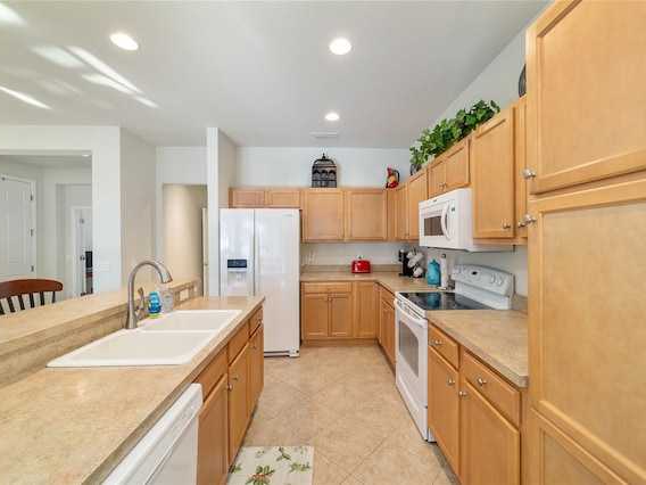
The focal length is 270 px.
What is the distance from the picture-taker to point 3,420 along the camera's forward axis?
2.45 ft

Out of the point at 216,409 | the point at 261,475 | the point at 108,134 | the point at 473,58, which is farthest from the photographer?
the point at 108,134

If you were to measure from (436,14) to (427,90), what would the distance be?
85cm

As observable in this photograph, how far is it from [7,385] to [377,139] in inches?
144

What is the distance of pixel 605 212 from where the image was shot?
2.05ft

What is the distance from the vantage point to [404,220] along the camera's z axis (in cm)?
316

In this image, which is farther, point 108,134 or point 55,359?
point 108,134

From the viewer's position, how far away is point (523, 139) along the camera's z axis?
126 centimetres

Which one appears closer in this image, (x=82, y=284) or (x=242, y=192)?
(x=242, y=192)

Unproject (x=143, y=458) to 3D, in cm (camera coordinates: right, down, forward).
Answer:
(-43, 52, 67)

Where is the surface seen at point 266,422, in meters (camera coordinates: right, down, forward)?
(-0.41, 1.35, 2.03)

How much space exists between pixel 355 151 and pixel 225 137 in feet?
5.83

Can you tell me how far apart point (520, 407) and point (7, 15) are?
3309mm

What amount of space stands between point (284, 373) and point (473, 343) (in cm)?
211

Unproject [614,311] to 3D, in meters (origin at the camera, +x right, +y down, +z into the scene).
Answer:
(0.70, 0.17, 0.60)

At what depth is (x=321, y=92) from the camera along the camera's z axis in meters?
2.41

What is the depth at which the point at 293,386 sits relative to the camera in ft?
8.25

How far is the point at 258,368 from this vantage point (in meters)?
2.11

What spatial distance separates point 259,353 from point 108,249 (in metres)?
2.48

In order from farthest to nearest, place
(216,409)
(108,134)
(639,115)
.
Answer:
(108,134)
(216,409)
(639,115)

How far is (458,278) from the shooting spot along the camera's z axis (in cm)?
223

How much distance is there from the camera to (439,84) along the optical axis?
225cm

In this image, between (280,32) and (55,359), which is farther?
(280,32)
